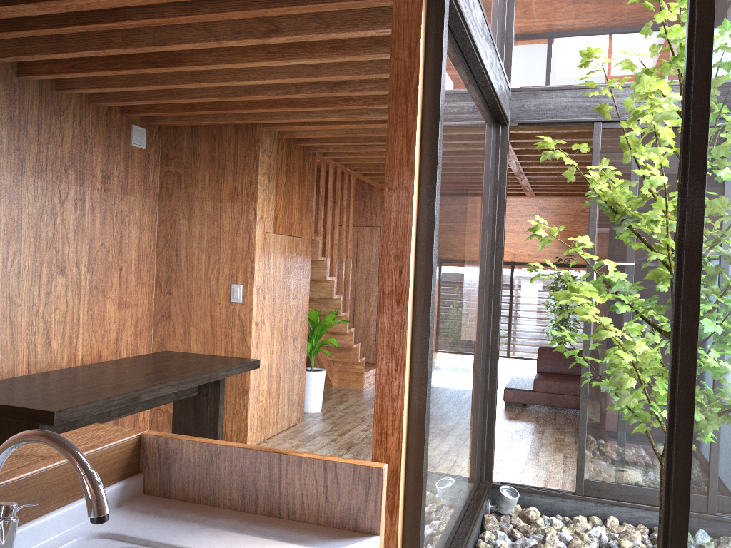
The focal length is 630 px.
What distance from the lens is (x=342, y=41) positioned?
2.92 meters

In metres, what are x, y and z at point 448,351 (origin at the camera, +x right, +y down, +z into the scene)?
(0.32, 0.32, 2.76)

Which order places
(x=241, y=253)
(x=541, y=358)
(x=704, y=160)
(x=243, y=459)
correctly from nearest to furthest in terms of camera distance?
(x=243, y=459), (x=704, y=160), (x=241, y=253), (x=541, y=358)

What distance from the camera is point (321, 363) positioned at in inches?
265

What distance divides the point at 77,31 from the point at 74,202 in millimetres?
1465

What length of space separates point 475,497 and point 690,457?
6.86 feet

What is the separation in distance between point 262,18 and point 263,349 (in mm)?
2562

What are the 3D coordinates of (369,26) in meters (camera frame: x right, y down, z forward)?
(-0.03, -1.03, 2.59)

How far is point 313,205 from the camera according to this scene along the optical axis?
5.41 m

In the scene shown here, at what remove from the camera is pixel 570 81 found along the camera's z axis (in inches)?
153

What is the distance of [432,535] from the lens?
2.60 metres

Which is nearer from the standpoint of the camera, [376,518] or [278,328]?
[376,518]

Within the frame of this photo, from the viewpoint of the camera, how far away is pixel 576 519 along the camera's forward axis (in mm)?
3771

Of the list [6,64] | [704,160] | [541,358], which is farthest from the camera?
[541,358]

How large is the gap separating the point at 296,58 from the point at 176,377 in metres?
1.71

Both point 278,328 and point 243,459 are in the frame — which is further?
point 278,328

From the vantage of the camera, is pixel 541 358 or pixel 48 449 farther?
pixel 541 358

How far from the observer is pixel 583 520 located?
376cm

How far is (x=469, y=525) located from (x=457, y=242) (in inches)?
59.5

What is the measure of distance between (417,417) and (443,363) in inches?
24.9

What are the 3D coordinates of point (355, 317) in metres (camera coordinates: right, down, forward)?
(-0.26, 0.50, 7.80)

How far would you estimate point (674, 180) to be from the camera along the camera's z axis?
3707mm

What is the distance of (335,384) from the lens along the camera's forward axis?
705 centimetres
